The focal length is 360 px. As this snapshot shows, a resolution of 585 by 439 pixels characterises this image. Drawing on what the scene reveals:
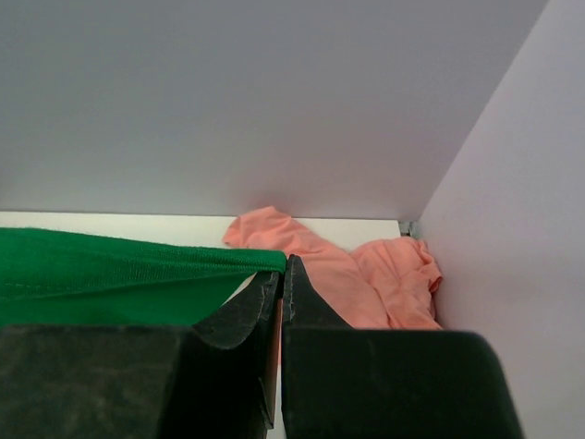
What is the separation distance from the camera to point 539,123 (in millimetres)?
401

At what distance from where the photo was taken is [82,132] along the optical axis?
1.811 feet

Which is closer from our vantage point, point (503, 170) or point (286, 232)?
point (503, 170)

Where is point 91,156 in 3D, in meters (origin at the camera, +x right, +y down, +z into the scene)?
(-0.330, -0.103, 0.596)

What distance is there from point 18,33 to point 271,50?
292 millimetres

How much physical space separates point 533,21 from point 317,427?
0.52 meters

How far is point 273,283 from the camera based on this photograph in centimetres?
10.9

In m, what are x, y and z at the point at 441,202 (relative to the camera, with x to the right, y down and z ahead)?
(0.269, -0.030, 0.652)

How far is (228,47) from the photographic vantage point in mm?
433

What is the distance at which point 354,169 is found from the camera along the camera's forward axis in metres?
0.62

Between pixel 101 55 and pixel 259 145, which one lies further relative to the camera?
pixel 259 145

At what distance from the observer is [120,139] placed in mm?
563

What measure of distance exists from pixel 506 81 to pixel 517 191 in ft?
0.47

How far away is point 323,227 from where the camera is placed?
2.434ft

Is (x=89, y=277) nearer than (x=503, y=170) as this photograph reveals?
Yes

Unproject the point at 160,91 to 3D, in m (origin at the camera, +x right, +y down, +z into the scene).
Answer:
(-0.177, -0.172, 0.487)

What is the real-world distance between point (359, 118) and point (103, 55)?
342 millimetres

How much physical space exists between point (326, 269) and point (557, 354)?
358 mm

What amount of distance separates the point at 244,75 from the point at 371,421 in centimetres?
48.6

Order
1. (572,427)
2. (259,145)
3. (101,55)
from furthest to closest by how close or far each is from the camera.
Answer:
(259,145), (101,55), (572,427)

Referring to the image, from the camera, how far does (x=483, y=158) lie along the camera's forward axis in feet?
1.68

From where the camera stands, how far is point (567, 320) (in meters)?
0.36

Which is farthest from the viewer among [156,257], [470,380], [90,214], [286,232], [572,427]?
[90,214]
